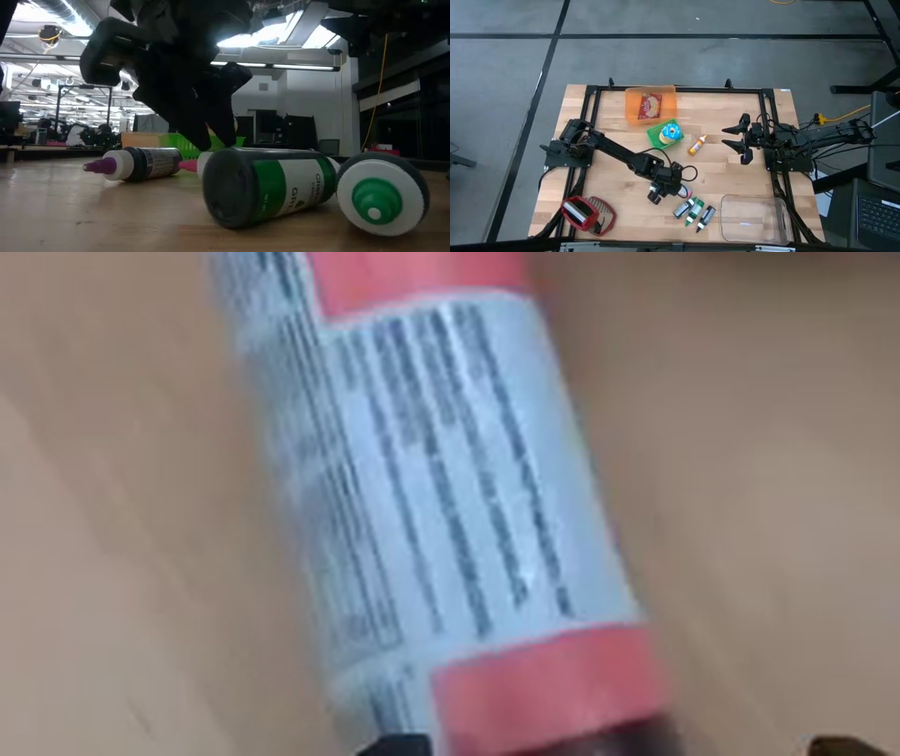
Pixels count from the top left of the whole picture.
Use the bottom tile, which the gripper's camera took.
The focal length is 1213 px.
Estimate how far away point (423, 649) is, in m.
0.121
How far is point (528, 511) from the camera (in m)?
0.124
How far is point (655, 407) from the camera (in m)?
0.153
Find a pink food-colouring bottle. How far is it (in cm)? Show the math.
Location: (423, 534)
Opposite edges: (376, 726), (649, 636)
Size in the image = √((649 - 376)² + (726 - 636)²) = 287 px
Real size ≈ 3.0 cm
Depth = focal length × real size / size in the image = 1213 × 3.0 / 287 = 12.7 cm
